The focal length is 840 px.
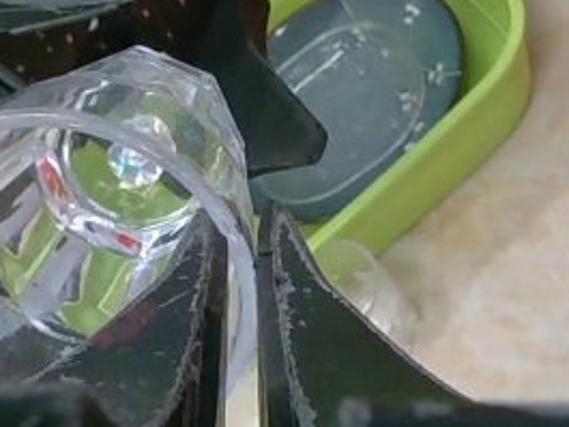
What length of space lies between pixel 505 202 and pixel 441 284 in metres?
0.07

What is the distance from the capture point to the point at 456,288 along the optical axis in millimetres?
528

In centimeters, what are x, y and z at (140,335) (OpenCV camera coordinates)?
(-1.5, 1.3, 9.2)

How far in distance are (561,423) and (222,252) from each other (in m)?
0.09

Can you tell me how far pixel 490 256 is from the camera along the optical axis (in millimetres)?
524

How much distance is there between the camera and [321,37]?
658 mm

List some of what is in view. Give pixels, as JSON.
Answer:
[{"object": "glass", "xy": [67, 222]}]

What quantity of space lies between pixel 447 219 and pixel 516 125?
76 millimetres

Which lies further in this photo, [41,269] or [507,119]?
[507,119]

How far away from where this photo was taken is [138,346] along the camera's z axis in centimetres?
8.9

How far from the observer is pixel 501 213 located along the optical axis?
1.747ft

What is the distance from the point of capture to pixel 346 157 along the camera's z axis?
0.60m

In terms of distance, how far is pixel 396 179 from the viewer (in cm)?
49.0

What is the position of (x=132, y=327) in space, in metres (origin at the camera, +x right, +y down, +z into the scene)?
(-0.017, 0.012, 0.095)

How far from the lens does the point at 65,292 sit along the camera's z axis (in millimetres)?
211

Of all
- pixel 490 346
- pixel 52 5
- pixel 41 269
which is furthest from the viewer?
pixel 490 346

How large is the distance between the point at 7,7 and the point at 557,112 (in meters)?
0.40

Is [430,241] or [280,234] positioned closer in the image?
[280,234]
